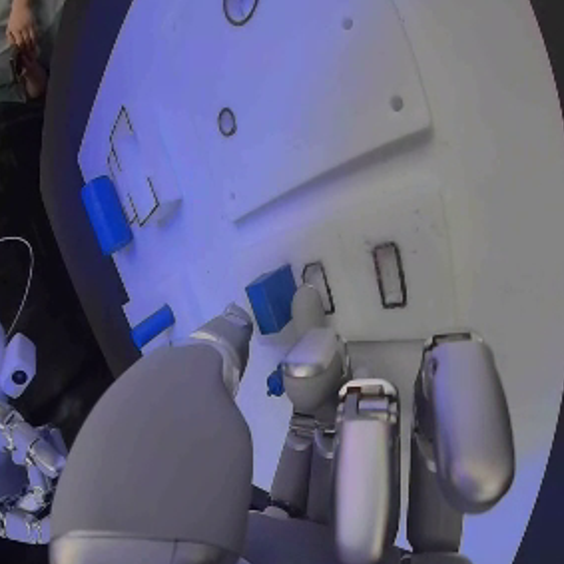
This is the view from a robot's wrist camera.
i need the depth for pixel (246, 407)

Roughly 23.1cm from the viewpoint.

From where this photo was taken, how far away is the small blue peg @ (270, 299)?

About 12.9cm from the camera.

